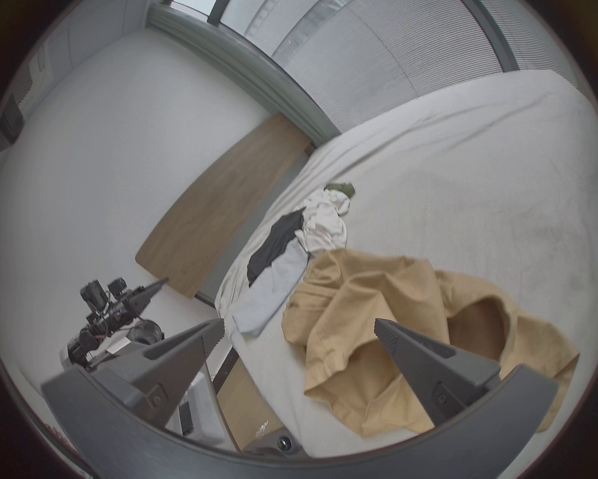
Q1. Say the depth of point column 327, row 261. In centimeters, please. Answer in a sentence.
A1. The distance from the camera to point column 327, row 261 is 30.3 cm.

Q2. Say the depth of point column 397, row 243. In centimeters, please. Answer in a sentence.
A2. The distance from the camera to point column 397, row 243 is 27.7 cm.

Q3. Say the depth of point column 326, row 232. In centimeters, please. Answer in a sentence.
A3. The distance from the camera to point column 326, row 232 is 40.8 cm.

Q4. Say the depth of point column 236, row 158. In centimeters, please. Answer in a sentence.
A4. The distance from the camera to point column 236, row 158 is 95.1 cm.

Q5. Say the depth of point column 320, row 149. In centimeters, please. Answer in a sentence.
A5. The distance from the camera to point column 320, row 149 is 117.9 cm.

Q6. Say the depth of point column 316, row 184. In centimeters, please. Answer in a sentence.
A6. The distance from the camera to point column 316, row 184 is 74.0 cm.

